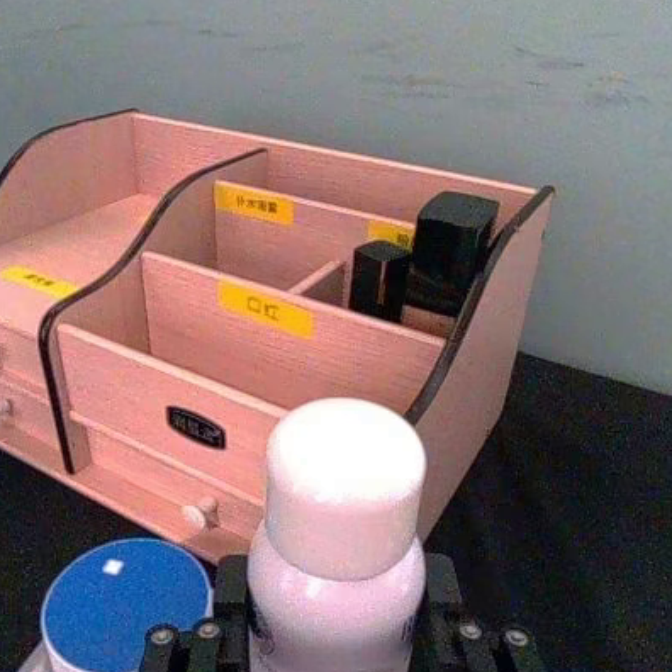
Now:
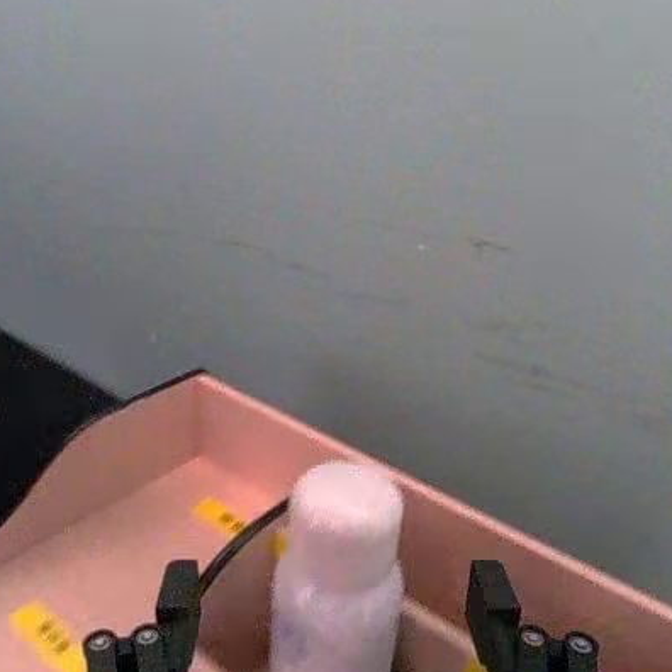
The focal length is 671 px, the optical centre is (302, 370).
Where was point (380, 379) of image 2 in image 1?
[288, 124]
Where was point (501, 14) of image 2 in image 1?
out of view
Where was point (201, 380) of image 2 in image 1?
[135, 116]
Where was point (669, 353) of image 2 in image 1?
[508, 37]
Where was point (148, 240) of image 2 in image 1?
[65, 38]
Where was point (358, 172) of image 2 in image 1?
out of view
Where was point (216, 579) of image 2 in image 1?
[171, 205]
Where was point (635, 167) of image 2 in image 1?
out of view
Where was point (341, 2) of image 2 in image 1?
out of view
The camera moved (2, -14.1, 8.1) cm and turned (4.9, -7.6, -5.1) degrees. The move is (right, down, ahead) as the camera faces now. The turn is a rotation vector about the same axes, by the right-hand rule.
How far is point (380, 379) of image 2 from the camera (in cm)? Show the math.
Same point in image 1: (288, 124)
Lens distortion: small
Corrected for the turn = (288, 124) rotated by (-4.9, 7.6, 5.1) degrees = (396, 189)
Shift in y = 189 − 379 = -190 px
Pixels from centre = 189 − 370 = -181 px
Depth = (focal length × move down − pixels from centre × move ahead) ÷ shift = (671 × (-14.1) − (-181) × 8.1) ÷ (-190) = (-9461.1 − (-1466.1)) ÷ (-190) = -7995 ÷ (-190) = 42.1 cm
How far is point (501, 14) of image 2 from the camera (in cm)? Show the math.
Same point in image 1: out of view, so can't triangulate
Depth ≈ 29.5 cm
